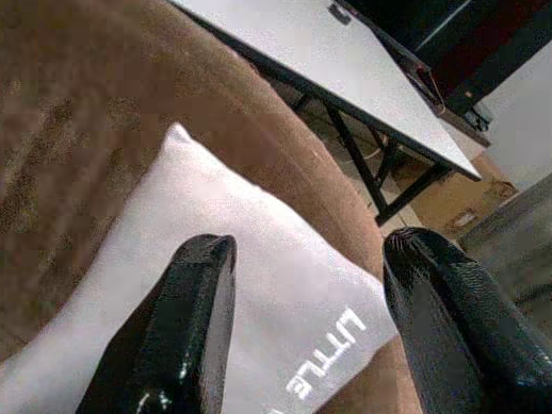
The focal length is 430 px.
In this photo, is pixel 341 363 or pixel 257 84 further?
pixel 257 84

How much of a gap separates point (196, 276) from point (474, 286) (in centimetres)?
4.6

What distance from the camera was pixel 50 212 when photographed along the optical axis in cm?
43.7

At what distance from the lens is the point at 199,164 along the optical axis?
15.39 inches

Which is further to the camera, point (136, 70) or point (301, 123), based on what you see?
point (301, 123)

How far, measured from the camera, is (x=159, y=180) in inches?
15.02

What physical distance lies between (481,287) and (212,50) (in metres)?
0.475

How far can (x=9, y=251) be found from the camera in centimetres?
44.4

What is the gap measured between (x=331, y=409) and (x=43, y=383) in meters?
0.244

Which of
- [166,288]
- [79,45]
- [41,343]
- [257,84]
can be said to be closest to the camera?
[166,288]

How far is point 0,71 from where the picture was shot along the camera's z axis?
0.401m

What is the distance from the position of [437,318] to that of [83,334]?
0.335 meters

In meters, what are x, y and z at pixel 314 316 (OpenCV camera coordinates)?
(0.032, 0.092, 0.364)

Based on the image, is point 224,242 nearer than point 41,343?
Yes

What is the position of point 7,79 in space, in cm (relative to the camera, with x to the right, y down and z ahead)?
(-24.8, -11.8, 40.4)

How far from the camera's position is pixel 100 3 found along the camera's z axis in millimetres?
439

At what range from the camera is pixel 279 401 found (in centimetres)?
36.2

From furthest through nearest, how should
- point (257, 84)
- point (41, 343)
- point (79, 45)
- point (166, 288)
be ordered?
point (257, 84), point (79, 45), point (41, 343), point (166, 288)

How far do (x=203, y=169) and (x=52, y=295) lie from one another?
0.226 m

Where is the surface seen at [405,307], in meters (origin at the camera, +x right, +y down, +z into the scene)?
(0.026, 0.021, 0.090)

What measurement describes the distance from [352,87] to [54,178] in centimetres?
58.5

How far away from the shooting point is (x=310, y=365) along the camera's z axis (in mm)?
368

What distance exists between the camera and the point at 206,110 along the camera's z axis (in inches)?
18.00
